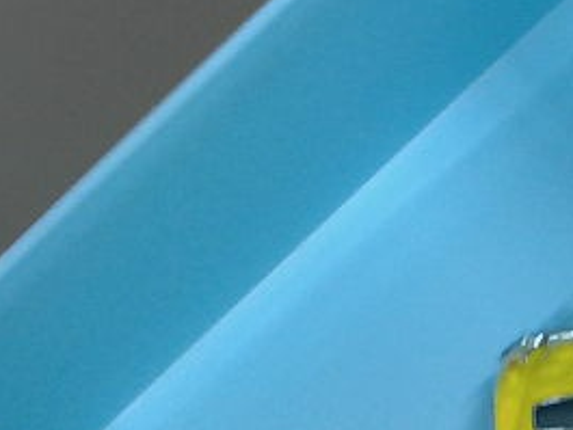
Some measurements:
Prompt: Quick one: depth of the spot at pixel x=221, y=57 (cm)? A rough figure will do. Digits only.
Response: 26

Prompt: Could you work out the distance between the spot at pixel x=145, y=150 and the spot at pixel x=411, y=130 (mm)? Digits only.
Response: 101

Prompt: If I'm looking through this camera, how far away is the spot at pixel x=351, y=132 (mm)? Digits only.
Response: 311

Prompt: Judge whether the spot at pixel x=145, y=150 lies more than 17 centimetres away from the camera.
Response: Yes.

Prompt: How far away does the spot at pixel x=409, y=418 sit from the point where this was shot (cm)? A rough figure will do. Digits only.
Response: 32

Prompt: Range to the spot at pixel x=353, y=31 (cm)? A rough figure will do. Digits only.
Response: 28

